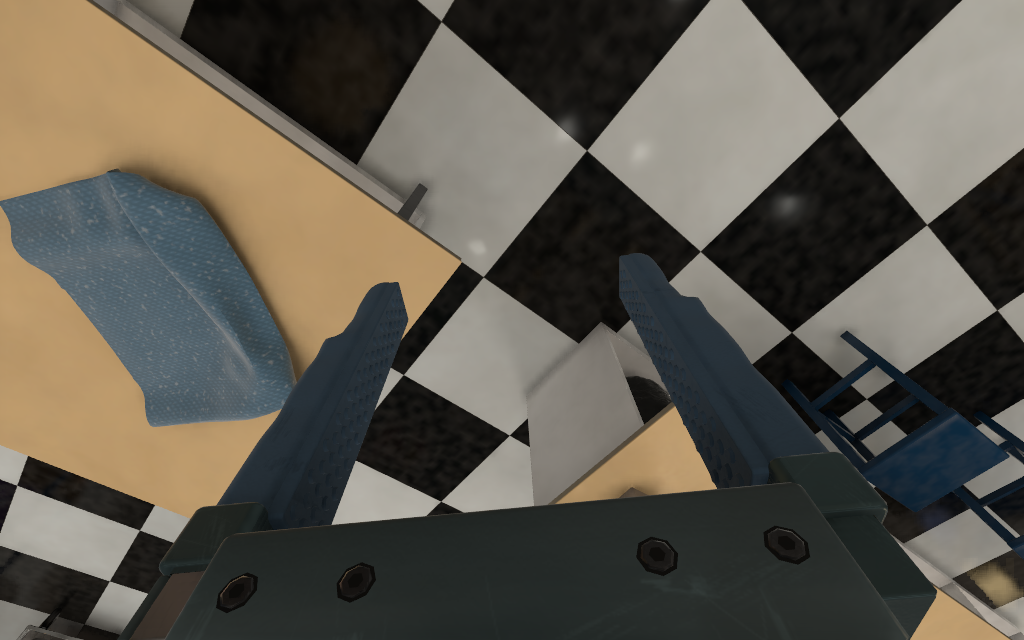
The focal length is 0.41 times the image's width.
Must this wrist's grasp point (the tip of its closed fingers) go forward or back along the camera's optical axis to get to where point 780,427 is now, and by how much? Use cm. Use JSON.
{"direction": "back", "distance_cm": 8.6}

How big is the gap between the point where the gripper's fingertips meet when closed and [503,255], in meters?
1.282

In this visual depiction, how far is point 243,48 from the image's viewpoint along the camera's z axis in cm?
114.6

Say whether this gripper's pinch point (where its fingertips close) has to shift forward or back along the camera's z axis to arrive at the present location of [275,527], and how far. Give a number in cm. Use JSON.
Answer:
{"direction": "back", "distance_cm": 8.8}

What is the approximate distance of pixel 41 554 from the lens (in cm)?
213.9

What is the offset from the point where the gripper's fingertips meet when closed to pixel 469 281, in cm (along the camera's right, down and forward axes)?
(-14.0, -11.6, 131.0)

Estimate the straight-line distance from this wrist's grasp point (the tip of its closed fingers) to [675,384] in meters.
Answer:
0.076

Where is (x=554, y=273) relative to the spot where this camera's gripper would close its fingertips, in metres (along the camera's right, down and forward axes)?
(0.140, -0.141, 1.301)

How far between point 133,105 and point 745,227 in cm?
146.9

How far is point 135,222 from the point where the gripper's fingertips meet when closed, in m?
0.566

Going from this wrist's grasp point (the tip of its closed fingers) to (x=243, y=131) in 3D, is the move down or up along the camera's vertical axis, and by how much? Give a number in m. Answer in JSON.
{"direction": "up", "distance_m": 0.206}

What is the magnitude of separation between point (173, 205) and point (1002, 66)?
1916mm

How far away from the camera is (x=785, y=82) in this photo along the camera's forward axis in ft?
3.955

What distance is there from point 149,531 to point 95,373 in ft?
6.434

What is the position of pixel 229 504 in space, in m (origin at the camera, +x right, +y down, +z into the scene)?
(-0.049, 0.032, 0.078)

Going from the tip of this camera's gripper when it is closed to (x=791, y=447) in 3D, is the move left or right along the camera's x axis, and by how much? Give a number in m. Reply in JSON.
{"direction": "right", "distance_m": 0.049}

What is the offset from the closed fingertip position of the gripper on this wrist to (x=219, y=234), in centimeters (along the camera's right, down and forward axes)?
(-36.4, -9.5, 38.8)

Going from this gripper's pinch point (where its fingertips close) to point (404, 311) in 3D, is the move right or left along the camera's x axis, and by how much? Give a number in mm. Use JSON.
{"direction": "left", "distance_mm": 39}

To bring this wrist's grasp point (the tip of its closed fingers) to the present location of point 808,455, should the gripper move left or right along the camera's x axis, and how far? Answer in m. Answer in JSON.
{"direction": "right", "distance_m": 0.050}

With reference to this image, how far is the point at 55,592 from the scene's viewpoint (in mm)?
2292
